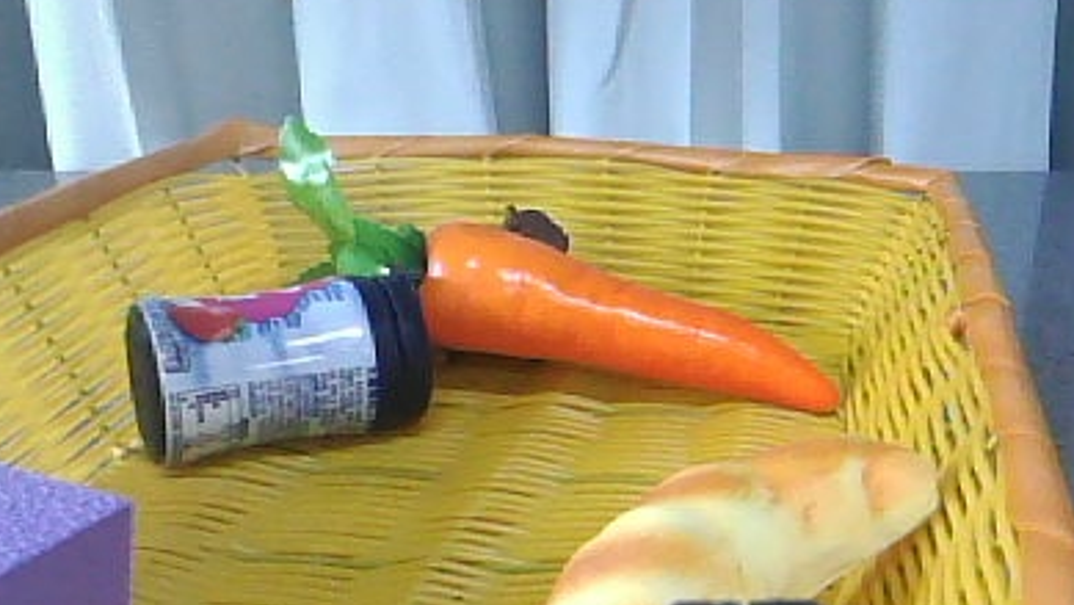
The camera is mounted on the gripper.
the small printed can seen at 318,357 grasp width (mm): 43
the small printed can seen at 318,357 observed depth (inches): 15.4
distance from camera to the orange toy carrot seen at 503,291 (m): 0.428
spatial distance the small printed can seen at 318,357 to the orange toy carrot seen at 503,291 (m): 0.063
